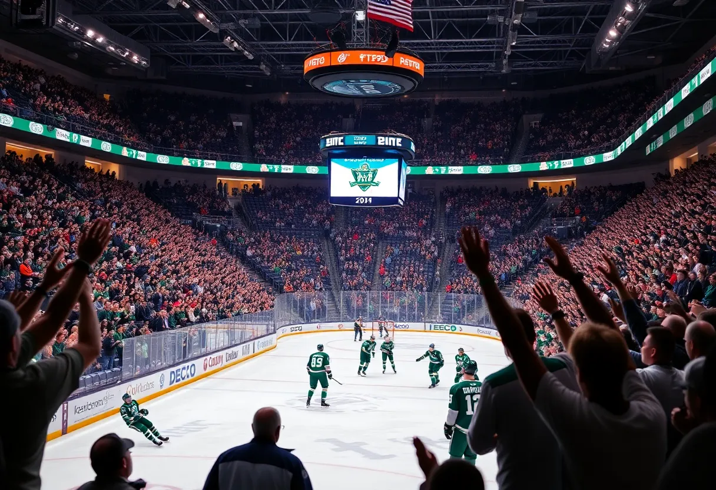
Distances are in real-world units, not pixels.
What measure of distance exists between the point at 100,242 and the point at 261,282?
119 ft

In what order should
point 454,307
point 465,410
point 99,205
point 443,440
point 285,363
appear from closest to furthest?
point 465,410 → point 443,440 → point 285,363 → point 99,205 → point 454,307

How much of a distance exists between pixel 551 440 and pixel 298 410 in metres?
13.9

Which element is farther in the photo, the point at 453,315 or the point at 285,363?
the point at 453,315

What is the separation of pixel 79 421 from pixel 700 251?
15272 millimetres

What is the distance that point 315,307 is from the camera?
37.6m

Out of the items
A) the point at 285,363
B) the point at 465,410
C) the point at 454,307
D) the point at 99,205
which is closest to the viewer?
the point at 465,410

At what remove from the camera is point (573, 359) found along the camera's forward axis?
2.43m

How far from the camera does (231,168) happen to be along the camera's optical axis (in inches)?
1672

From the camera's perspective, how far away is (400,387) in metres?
20.2

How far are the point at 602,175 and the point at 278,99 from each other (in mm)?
24861

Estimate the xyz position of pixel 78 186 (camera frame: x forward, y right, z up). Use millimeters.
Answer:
(30312, -13661, 2865)

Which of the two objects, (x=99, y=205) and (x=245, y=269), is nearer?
(x=99, y=205)

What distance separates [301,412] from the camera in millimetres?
16297

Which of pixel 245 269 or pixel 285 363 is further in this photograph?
pixel 245 269

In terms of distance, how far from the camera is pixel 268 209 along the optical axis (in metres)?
45.4

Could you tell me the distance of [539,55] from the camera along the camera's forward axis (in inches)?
1529

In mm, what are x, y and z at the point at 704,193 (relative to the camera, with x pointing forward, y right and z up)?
(20859, 11659, 1734)

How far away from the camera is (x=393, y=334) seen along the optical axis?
33.2m

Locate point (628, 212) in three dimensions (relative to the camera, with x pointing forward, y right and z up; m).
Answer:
(31.42, 13.71, 1.66)

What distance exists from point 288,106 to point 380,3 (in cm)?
2908

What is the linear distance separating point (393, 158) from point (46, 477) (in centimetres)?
2639

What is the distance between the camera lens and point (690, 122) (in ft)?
77.3
